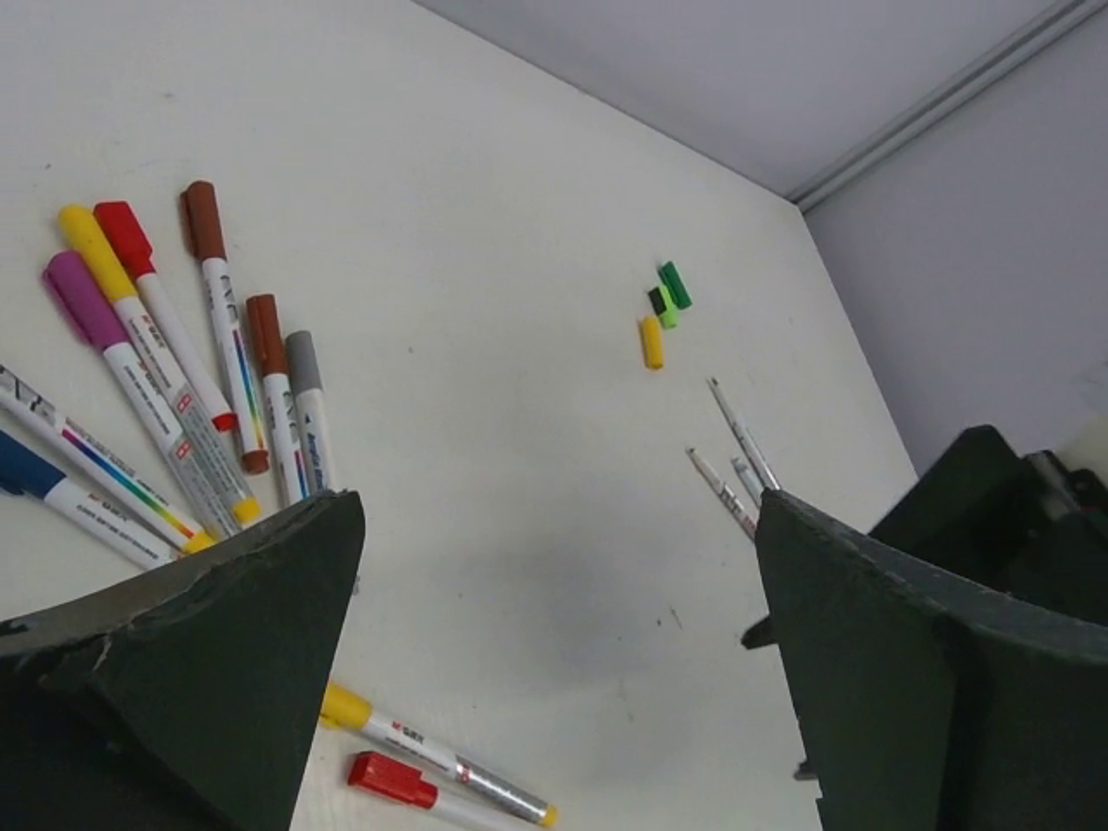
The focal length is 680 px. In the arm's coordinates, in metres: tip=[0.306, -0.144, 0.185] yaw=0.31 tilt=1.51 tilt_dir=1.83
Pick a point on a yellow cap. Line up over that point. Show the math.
Yellow cap: at (82, 232)
Spot straight below the gripper: (275, 663)
Offset right in the picture ≈ -0.121 m
Offset up in the picture ≈ 0.138 m
Picture right, in the arm's axes = (cos(yaw), sin(yaw)) = (cos(0.31), sin(0.31)) = (0.952, 0.305)
Picture up, in the arm's axes = (-sin(yaw), cos(yaw)) = (-0.305, 0.952)
Move = offset right × picture right + offset up × picture up = -0.121 × (0.952, 0.305) + 0.138 × (-0.305, 0.952) = (-0.157, 0.094) m
New position = tip + move = (0.306, -0.144) + (-0.157, 0.094) = (0.149, -0.050) m
Length of the move = √((-0.157)² + 0.094²) = 0.183 m
Lined up before moving (within 0.02 m)? 0.183 ≥ 0.02, so no
